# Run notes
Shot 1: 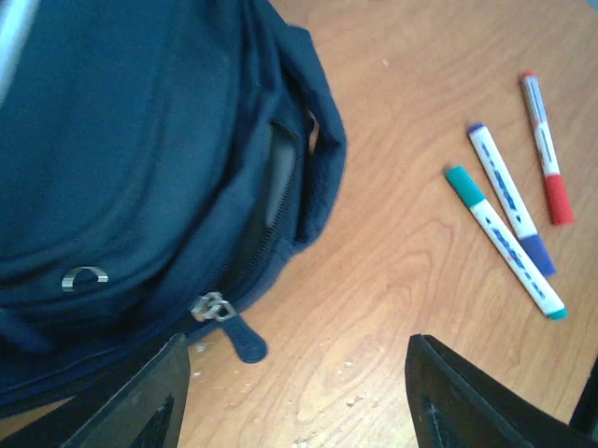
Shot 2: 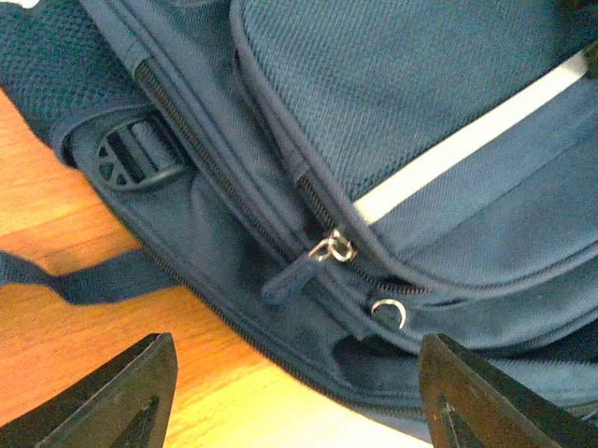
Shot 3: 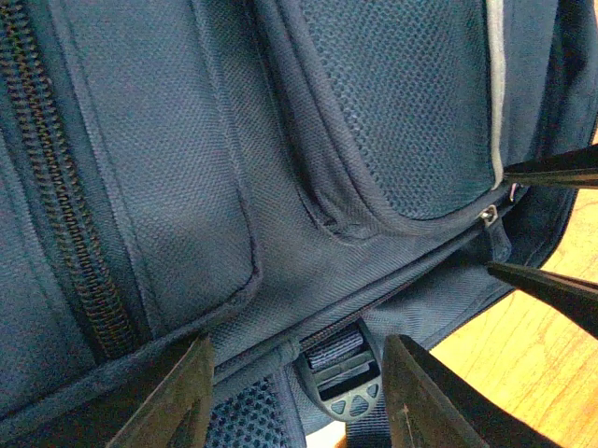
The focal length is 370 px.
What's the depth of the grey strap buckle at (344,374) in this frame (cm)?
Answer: 14.4
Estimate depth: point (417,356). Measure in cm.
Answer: 7.9
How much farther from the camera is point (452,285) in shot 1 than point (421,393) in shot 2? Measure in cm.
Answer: 14.4
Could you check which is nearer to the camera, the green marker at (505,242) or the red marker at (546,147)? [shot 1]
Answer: green marker
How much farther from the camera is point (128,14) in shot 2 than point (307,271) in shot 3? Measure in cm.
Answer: 3.6
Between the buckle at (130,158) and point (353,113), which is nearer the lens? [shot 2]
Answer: point (353,113)
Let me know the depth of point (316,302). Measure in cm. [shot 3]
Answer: 12.6
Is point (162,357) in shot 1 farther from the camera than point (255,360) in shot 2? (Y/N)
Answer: N.
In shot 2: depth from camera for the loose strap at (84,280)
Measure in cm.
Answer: 18.0
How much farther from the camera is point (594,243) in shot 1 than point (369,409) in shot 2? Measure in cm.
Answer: 13.7
